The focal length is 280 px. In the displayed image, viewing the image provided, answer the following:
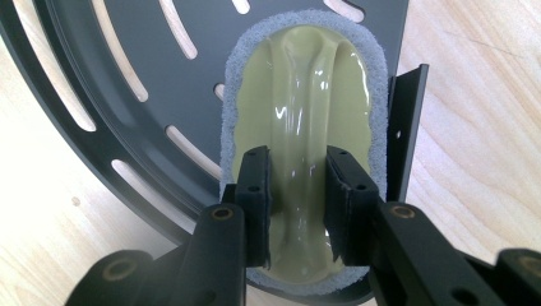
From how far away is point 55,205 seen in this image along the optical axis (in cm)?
18.7

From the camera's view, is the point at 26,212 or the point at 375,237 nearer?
the point at 375,237

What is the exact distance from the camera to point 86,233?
18.8 centimetres

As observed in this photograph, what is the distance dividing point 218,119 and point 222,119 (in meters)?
0.013

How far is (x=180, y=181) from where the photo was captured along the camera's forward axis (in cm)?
17.6

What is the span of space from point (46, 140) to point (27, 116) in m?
0.019

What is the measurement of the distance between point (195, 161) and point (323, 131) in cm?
10.3

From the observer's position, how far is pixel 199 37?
164 millimetres

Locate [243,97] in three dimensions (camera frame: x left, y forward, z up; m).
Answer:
(0.013, 0.131, 0.026)

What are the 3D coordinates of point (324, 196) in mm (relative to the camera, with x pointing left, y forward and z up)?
(-19, 95, -15)

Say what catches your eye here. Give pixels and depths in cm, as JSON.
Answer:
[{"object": "yellowish-green plastic handle", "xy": [306, 121], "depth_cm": 9.5}]

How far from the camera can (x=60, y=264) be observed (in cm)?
19.2

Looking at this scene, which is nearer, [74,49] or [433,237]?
[433,237]

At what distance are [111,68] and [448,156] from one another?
21.0cm

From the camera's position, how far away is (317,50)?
0.096m

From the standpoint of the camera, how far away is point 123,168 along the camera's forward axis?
0.590 feet

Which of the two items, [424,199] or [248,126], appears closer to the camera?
[248,126]

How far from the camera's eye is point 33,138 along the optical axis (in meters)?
0.181
